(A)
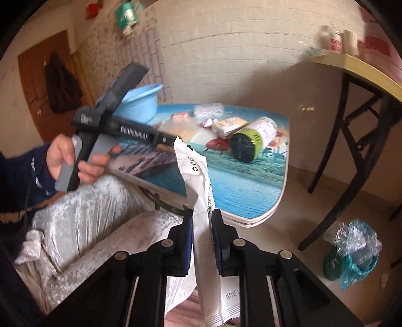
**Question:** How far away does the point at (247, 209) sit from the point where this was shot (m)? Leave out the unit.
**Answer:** 0.167

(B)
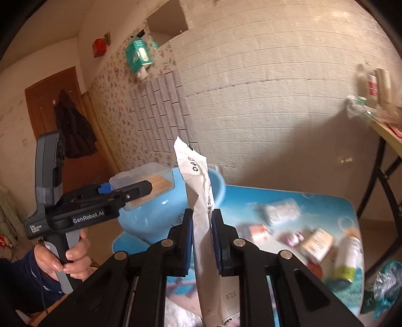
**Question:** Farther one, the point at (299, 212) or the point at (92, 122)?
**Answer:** point at (92, 122)

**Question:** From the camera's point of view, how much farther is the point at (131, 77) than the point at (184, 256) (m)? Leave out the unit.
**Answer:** 0.931

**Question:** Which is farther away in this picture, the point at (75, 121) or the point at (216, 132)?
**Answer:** point at (75, 121)

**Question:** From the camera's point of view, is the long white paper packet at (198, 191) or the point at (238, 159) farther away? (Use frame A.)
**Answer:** point at (238, 159)

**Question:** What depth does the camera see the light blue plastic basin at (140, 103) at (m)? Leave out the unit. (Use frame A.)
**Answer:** 0.342

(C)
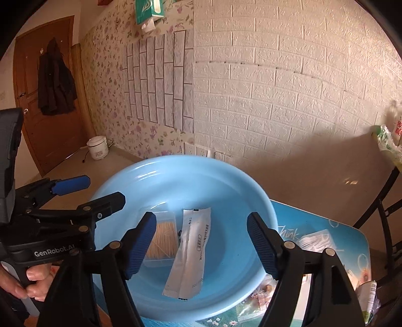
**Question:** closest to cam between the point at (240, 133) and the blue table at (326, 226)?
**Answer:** blue table at (326, 226)

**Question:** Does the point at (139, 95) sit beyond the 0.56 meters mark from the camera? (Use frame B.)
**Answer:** Yes.

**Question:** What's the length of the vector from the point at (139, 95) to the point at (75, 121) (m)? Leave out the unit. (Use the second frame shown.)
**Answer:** 1.221

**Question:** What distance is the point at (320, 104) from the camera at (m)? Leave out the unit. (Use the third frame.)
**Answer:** 0.431

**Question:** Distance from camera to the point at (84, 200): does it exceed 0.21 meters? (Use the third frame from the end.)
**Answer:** Yes.

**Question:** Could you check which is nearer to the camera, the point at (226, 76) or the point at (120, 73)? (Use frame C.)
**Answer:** point at (226, 76)

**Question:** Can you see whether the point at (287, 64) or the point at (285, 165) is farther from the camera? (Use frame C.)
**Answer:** point at (285, 165)

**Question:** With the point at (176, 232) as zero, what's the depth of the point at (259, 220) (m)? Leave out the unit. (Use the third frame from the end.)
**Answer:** 0.074

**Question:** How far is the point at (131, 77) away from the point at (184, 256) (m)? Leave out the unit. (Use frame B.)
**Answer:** 1.371

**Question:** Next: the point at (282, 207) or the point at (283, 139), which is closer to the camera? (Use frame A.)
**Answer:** point at (283, 139)

